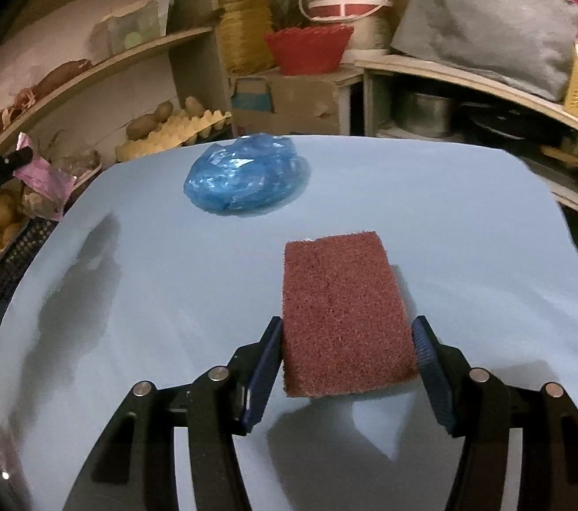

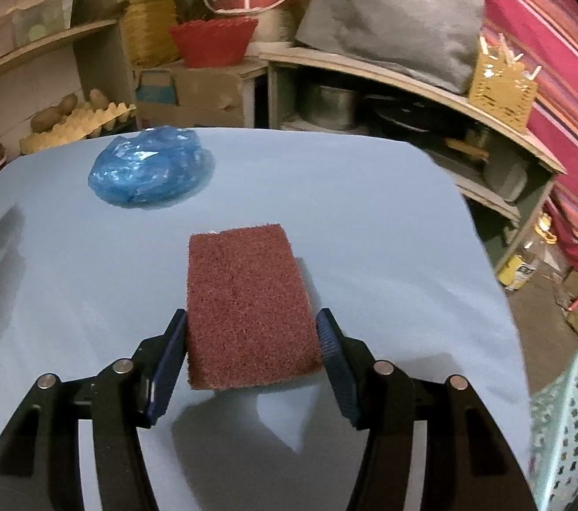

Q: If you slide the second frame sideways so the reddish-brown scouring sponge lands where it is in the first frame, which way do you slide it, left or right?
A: Right
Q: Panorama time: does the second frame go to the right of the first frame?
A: Yes
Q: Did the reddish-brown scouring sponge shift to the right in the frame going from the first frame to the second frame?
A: No
